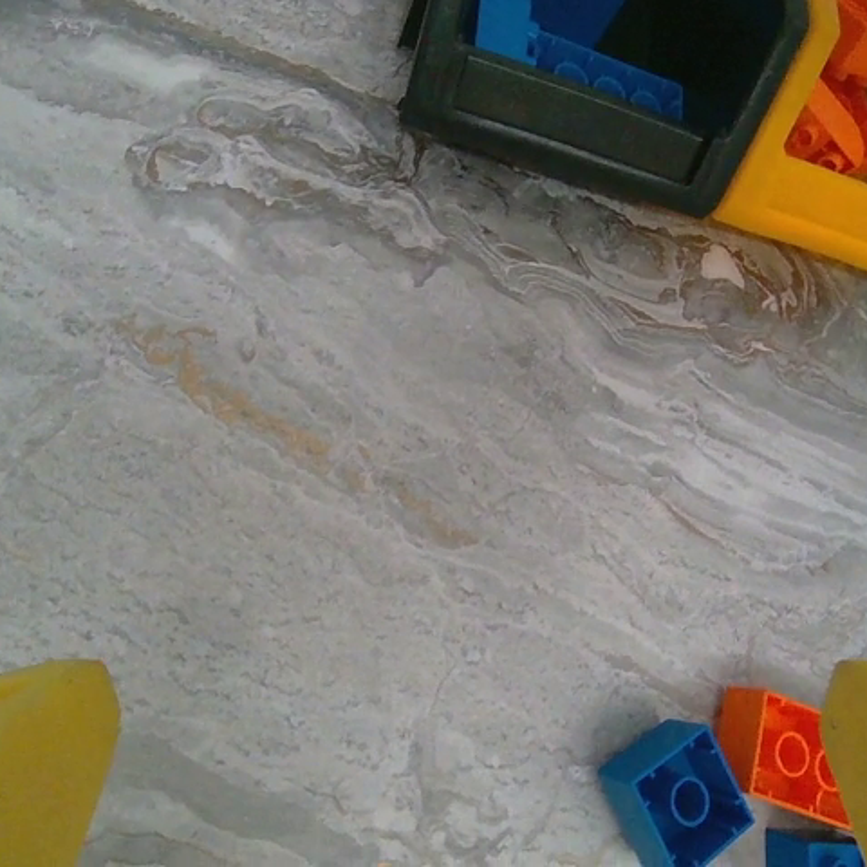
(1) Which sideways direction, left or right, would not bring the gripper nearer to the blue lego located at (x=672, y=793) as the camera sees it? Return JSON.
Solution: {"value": "left"}
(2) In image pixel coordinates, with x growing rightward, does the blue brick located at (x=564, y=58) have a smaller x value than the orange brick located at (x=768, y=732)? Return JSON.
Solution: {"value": "yes"}
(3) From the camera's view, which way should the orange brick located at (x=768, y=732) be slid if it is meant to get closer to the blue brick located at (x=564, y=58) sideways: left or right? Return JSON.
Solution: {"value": "left"}
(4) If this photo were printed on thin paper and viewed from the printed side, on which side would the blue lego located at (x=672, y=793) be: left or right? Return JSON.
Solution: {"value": "right"}
